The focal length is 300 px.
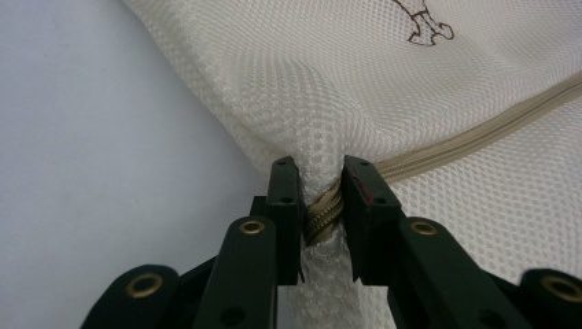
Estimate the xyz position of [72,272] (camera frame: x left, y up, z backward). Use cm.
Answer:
(8.8, -4.3, -11.8)

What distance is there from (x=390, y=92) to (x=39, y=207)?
0.19 meters

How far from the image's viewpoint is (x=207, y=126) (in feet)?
0.53

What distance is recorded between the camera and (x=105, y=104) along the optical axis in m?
0.16

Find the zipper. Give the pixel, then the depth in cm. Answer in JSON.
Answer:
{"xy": [481, 135], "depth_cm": 17.8}

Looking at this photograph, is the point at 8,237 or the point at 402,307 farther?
the point at 8,237

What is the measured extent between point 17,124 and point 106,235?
80 mm

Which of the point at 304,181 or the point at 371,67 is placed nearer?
the point at 304,181

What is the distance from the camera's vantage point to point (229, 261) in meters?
0.06

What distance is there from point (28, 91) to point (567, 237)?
11.63 inches

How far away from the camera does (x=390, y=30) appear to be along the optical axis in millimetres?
216

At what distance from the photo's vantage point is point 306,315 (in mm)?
94

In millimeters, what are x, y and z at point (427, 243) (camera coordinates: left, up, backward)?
(-31, -18, -67)

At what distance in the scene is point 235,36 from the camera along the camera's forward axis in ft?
0.58

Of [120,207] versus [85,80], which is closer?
[120,207]

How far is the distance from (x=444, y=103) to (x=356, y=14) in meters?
0.09

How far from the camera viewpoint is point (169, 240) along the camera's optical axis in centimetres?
12.9

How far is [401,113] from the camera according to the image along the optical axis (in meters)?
0.17
